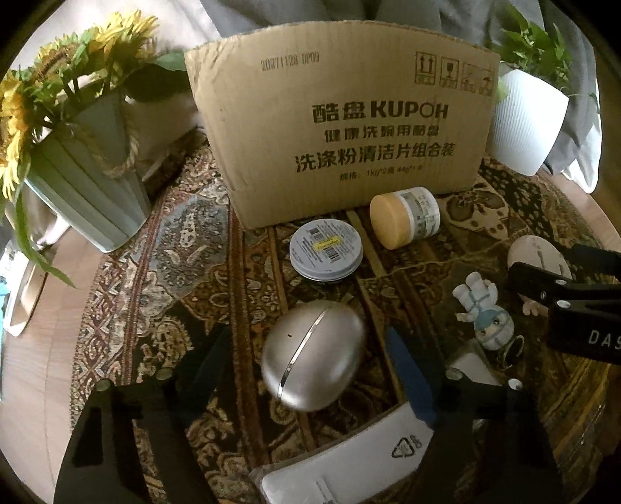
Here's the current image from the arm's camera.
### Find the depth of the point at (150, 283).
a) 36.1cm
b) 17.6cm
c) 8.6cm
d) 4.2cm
b)

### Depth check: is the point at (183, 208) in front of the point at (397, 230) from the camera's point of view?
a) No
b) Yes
a)

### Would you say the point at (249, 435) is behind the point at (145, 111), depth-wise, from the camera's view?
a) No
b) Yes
a)

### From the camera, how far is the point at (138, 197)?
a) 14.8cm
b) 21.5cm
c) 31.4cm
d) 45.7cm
b)

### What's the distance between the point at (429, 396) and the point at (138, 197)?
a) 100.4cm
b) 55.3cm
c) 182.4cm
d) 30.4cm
d)

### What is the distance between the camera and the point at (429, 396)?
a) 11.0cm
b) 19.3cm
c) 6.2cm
c)

